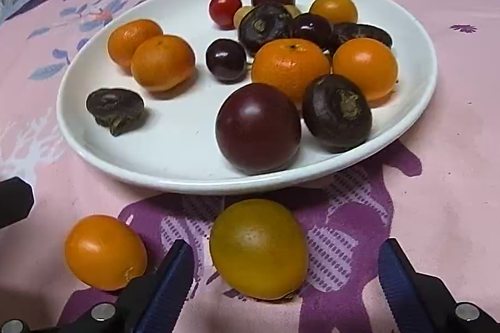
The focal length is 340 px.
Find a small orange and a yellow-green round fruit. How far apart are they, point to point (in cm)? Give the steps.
Small orange: at (104, 251), depth ≈ 12.0 cm
Yellow-green round fruit: at (258, 249), depth ≈ 11.7 cm
Gap in the image plane ≈ 6.4 cm
Depth gap = 12.0 - 11.7 = 0.3 cm
Distance = √(gap in the image plane² + depth gap²) = √(6.4² + 0.3²) = 6.4 cm
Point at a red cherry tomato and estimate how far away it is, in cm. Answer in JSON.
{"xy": [225, 7], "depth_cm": 25.6}
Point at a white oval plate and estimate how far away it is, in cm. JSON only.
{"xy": [109, 146], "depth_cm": 17.9}
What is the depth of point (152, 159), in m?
0.178
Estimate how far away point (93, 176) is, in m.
0.178
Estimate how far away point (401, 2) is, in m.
0.307
